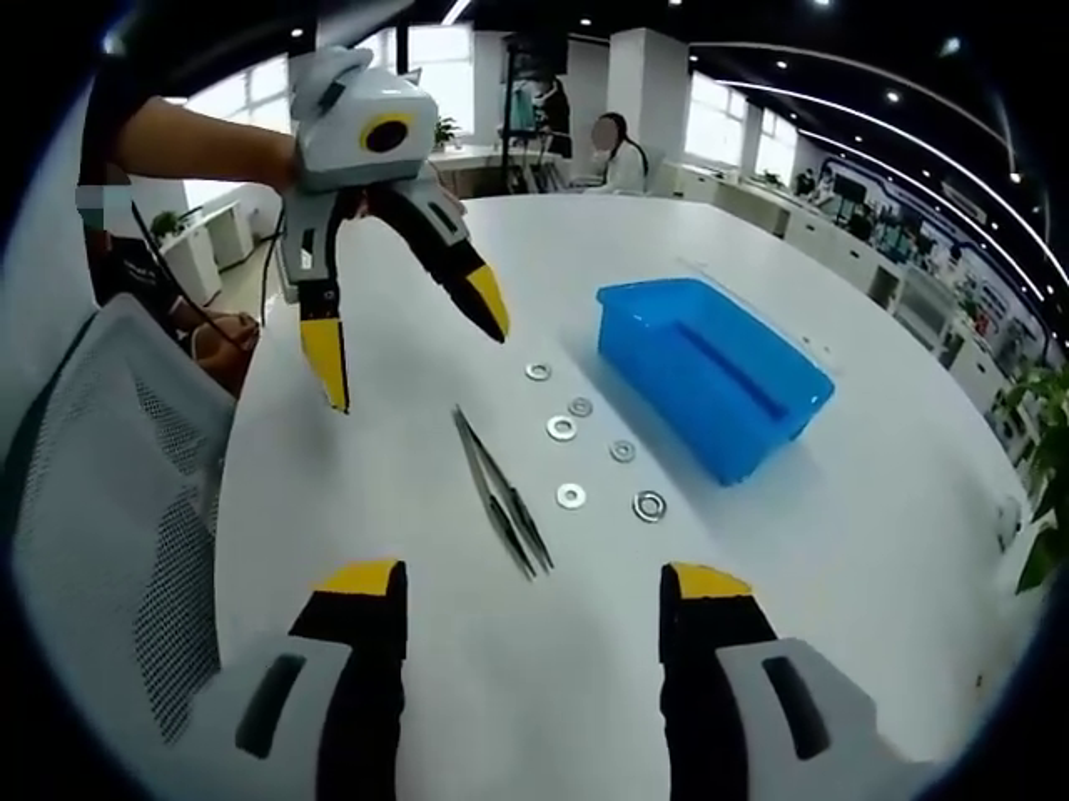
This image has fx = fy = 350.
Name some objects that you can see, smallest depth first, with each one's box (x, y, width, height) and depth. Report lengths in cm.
- metal tweezers: [453, 406, 102, 173], 18.0 cm
- metal washer: [631, 491, 35, 33], 18.5 cm
- metal washer: [556, 484, 30, 27], 18.9 cm
- metal washer: [610, 441, 26, 23], 21.3 cm
- metal washer: [546, 416, 30, 26], 22.4 cm
- metal washer: [568, 397, 25, 20], 23.8 cm
- blue plastic bin: [598, 279, 235, 207], 25.9 cm
- metal washer: [524, 362, 29, 20], 26.3 cm
- white cabinet: [783, 210, 52, 54], 161.2 cm
- green potted plant: [434, 117, 25, 35], 222.8 cm
- white cabinet: [676, 165, 44, 39], 251.8 cm

